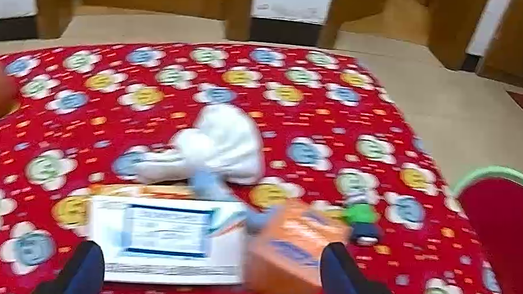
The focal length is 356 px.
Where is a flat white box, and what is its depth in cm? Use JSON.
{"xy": [170, 246], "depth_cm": 19.5}
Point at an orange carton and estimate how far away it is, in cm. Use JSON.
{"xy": [293, 253], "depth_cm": 18.3}
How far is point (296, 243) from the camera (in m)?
0.187
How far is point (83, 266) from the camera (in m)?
0.095
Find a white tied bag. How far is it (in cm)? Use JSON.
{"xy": [220, 150], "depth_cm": 24.4}
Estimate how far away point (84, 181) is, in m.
0.257
